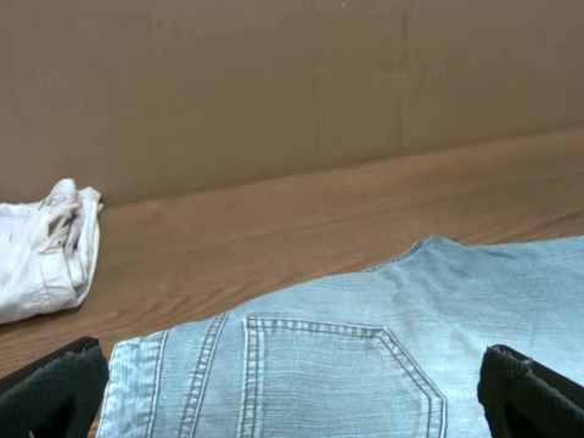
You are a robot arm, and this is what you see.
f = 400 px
Work out how far the spot at (217, 305) is from the camera's viewpoint. (Unit: millimetres) Leave out the unit.
Answer:
377
Work out how far the spot at (49, 338) is from the camera's viewpoint. (Unit: millimetres) Leave out the unit.
Answer:
357
Work out how far the spot at (83, 386) is from the camera's viewpoint. (Unit: millimetres) Leave out the unit.
Answer:
86
Work out how far the spot at (523, 231) is from the camera's viewpoint. (Unit: millimetres) Leave out the unit.
Answer:
440
